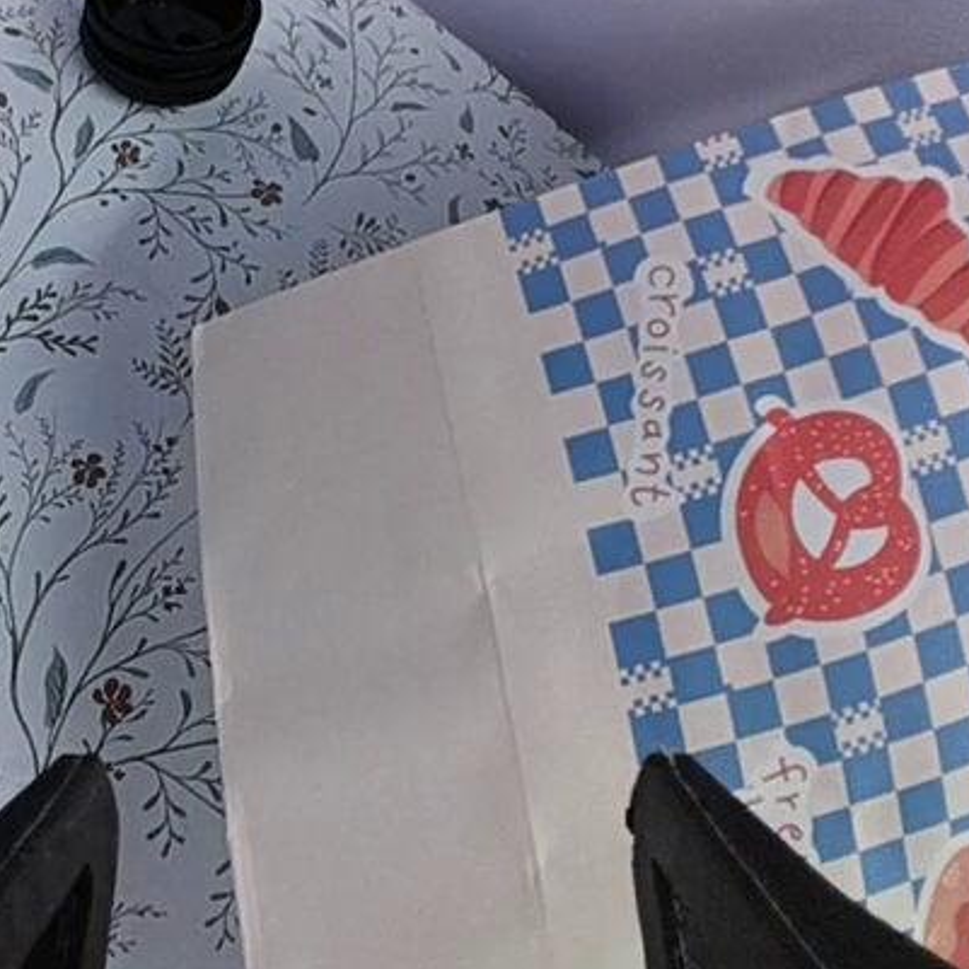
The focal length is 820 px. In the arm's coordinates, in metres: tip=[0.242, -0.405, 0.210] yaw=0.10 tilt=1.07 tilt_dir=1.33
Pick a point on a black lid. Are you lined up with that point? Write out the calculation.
Black lid: pixel (172, 15)
Going straight down, the gripper lands at: (67, 795)
Error right in the picture ≈ -0.022 m (as if seen from straight overhead; perspective puts the point's pixel right of the landing spot)
Error up in the picture ≈ 0.356 m
Picture right, in the arm's axes = (cos(yaw), sin(yaw)) = (cos(0.10), sin(0.10)) = (0.995, 0.100)
Picture up, in the arm's axes = (-sin(yaw), cos(yaw)) = (-0.100, 0.995)
Move = error right × picture right + error up × picture up = -0.022 × (0.995, 0.100) + 0.356 × (-0.100, 0.995) = (-0.057, 0.352) m
Target = tip + move = (0.242, -0.405) + (-0.057, 0.352) = (0.185, -0.053) m
Distance to move = √((-0.057)² + 0.352²) = 0.357 m
Lined up (within 0.02 m)? 0.357 ≥ 0.02, so no
